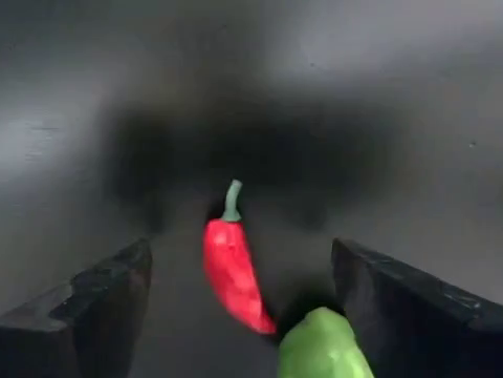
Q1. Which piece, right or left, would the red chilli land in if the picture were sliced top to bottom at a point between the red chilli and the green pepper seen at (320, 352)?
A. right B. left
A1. B

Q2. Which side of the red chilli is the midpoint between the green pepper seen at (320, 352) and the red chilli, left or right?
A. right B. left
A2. A

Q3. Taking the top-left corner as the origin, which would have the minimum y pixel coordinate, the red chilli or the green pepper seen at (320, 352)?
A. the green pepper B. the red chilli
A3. B

